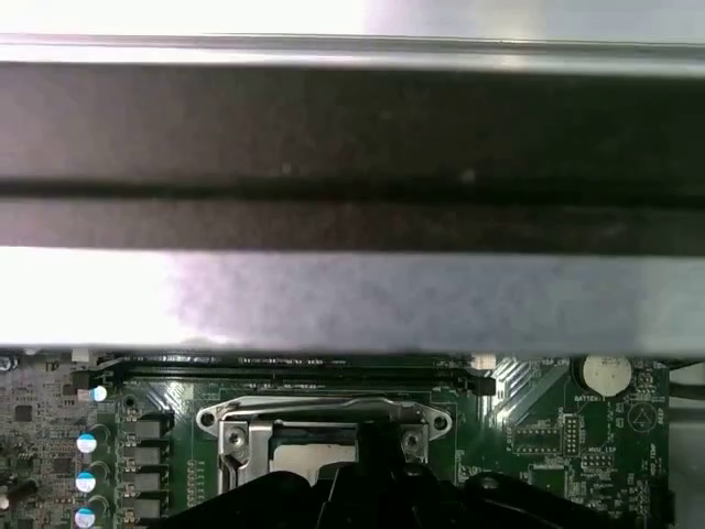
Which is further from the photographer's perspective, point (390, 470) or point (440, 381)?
point (440, 381)

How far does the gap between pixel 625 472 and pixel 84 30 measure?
29.8cm

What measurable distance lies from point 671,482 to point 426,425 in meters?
0.12

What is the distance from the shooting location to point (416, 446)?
0.17m

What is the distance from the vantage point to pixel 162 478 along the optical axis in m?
0.17

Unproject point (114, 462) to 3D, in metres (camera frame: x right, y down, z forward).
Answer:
(-0.097, 0.078, 0.177)

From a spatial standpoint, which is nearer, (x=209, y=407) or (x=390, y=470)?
(x=390, y=470)

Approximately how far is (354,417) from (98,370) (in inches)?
4.07

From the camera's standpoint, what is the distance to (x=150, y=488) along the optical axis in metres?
0.17

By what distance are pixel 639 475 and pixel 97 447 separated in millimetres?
222

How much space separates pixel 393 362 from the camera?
0.578ft

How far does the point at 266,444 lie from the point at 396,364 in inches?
2.37

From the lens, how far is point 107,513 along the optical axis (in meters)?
0.17

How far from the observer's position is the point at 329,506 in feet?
0.32

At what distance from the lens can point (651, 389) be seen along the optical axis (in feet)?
0.59

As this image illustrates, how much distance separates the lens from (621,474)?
7.09 inches

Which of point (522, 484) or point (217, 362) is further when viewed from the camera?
point (217, 362)

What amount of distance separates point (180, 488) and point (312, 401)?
0.213ft

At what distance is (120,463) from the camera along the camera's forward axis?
177mm

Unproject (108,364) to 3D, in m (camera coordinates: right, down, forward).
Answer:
(-0.096, 0.037, 0.171)

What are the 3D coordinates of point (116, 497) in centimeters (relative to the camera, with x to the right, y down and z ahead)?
(-9.6, 9.3, 17.7)
